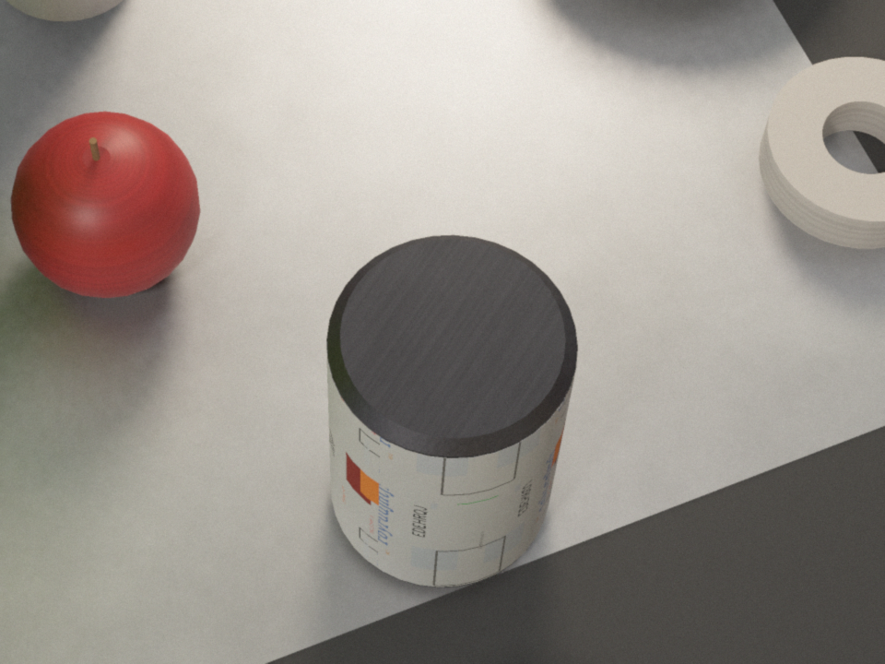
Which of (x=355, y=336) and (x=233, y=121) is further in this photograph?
(x=233, y=121)

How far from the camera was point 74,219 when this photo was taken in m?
0.68

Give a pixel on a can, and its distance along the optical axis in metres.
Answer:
(446, 407), 0.586 metres

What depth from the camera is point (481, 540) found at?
642mm

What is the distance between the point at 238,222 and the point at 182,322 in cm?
4.5

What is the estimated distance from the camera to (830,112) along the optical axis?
751 millimetres

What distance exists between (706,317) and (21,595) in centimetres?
25.7

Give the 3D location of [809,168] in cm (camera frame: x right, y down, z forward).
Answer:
(13.3, -5.9, 73.9)

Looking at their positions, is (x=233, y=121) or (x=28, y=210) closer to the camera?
(x=28, y=210)

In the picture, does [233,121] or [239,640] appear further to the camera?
[233,121]

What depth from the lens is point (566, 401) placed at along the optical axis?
60.2 cm

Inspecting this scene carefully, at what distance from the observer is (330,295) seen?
0.73 m

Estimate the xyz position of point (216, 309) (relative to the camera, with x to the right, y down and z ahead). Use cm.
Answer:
(-8.0, -0.8, 72.4)

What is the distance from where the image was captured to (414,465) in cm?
59.2

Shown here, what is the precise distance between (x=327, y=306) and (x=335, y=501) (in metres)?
0.08

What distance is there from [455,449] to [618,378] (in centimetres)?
14.7

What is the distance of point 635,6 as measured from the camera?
79.4 cm

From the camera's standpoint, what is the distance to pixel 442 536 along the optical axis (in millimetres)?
634
